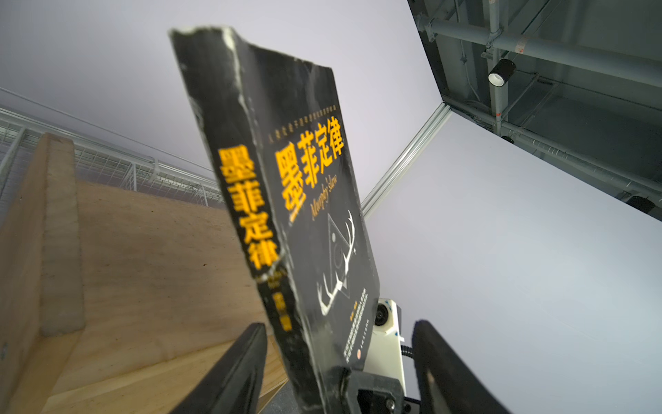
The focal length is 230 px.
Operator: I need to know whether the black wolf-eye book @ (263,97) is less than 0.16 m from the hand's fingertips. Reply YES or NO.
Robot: YES.
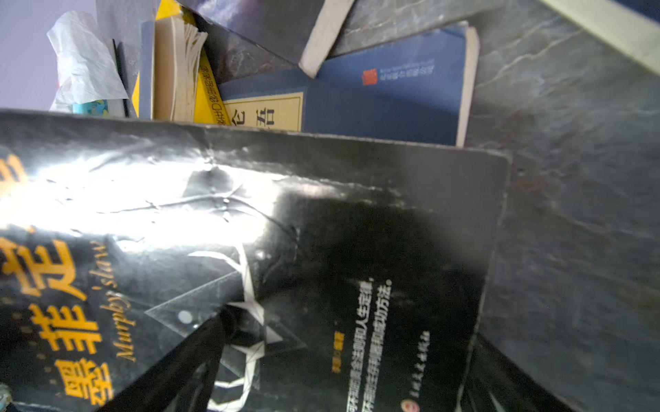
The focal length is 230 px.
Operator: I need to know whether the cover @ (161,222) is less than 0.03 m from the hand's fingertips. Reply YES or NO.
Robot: NO.
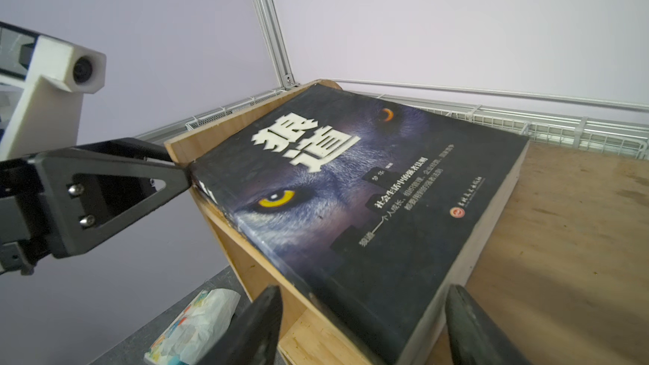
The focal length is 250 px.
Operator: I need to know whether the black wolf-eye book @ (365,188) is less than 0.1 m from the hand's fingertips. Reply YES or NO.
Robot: YES.
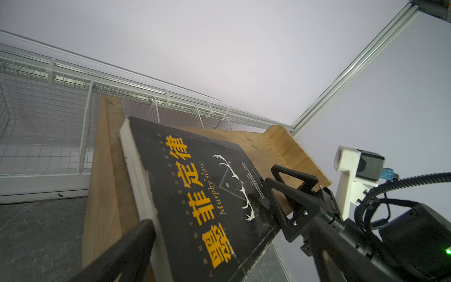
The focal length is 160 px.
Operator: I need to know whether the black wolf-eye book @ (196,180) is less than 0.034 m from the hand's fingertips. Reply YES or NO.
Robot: NO.
